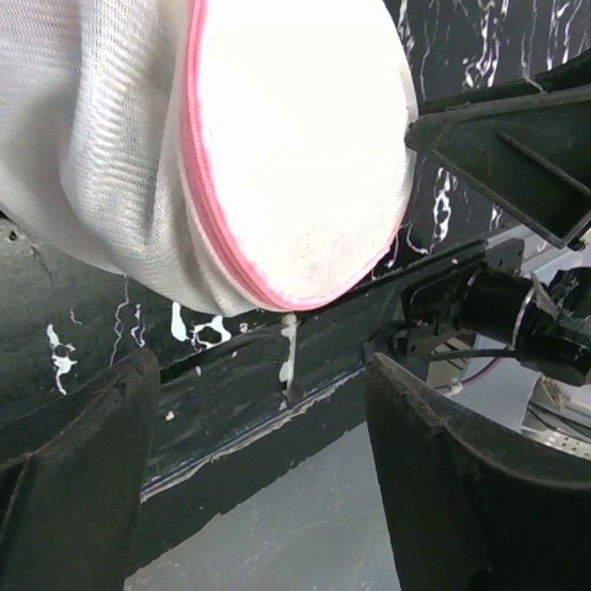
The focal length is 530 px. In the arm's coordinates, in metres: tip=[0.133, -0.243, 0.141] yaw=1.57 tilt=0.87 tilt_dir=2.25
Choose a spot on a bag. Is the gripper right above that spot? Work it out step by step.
Bag: at (177, 128)
Where the gripper would land: (69, 263)
Error right in the picture ≈ -0.004 m
Error up in the picture ≈ 0.061 m
Picture right, in the arm's axes = (cos(yaw), sin(yaw)) = (cos(1.57), sin(1.57)) = (0.001, 1.000)
Picture up, in the arm's axes = (-sin(yaw), cos(yaw)) = (-1.000, 0.001)
Move = error right × picture right + error up × picture up = -0.004 × (0.001, 1.000) + 0.061 × (-1.000, 0.001) = (-0.061, -0.004) m
Goal = tip + move = (0.133, -0.243) + (-0.061, -0.004) = (0.072, -0.247) m
Distance to move = √((-0.061)² + (-0.004)²) = 0.061 m
Lined up (within 0.02 m)? 0.061 ≥ 0.02, so no
